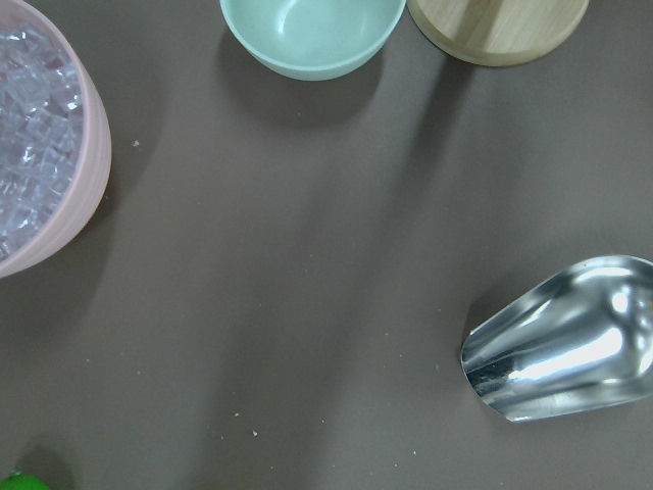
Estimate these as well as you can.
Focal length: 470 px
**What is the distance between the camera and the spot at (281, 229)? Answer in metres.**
0.369

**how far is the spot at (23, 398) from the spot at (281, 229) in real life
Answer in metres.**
0.237

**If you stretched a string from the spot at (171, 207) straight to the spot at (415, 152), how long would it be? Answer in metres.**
0.198

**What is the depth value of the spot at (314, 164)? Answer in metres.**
0.375

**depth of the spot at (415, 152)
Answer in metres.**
0.372

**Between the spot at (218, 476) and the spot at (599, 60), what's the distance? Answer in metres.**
0.435

